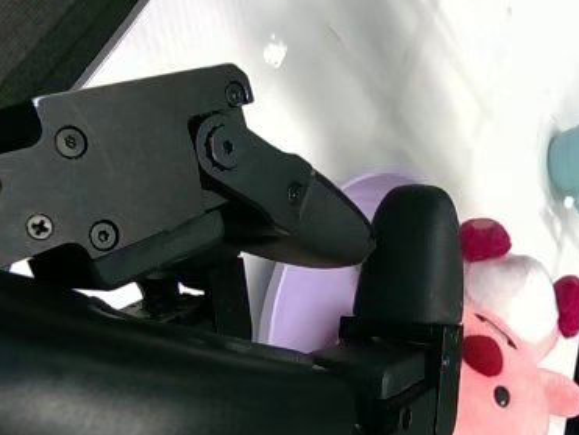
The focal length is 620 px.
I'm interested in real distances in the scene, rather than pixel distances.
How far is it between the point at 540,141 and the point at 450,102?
16.6 cm

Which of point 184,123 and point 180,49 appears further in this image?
point 180,49

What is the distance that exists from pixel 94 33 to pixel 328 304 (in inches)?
33.20

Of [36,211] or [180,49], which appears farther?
[180,49]

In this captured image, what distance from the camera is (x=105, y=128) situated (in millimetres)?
82

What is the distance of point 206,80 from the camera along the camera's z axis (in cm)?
9.6

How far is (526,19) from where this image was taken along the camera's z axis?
58.5 centimetres

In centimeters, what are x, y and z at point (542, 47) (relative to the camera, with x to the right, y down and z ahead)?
(25.5, -17.2, 60.4)

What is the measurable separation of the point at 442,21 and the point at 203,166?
0.426 metres

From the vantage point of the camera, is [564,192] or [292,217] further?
[564,192]

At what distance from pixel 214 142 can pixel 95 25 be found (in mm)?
1038

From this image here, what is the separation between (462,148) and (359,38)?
136mm

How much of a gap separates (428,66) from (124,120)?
0.403 m

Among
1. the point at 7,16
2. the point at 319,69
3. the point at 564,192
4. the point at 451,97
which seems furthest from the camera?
the point at 7,16

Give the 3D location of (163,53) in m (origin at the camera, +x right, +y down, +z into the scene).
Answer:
(-0.057, -0.074, 0.294)

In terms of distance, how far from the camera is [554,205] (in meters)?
0.598

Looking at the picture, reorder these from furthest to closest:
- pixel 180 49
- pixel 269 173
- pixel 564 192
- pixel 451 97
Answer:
pixel 564 192
pixel 451 97
pixel 180 49
pixel 269 173

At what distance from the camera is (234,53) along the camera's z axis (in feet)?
1.064

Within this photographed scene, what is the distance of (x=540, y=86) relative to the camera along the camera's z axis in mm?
594

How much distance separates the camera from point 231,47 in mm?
323

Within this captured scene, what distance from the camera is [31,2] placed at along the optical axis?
3.209 feet

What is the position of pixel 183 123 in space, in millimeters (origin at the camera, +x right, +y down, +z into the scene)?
(-15, -13, 91)

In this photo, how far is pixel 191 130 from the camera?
93mm
